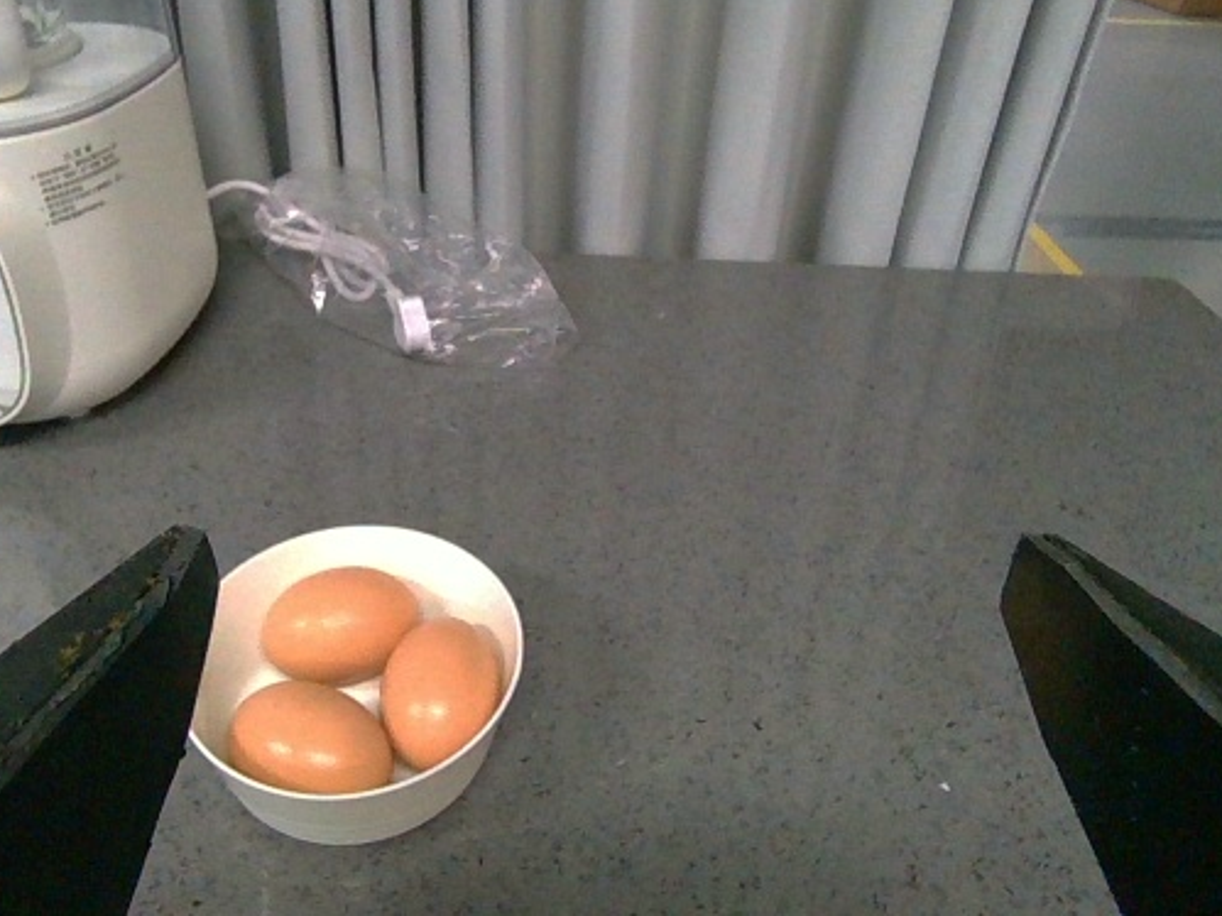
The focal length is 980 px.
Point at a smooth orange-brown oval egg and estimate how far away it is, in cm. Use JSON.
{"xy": [307, 738], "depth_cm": 30.9}
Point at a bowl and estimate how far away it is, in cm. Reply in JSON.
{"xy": [449, 579], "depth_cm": 37.9}
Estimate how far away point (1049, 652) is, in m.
0.093
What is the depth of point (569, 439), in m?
0.523
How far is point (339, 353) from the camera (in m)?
0.598
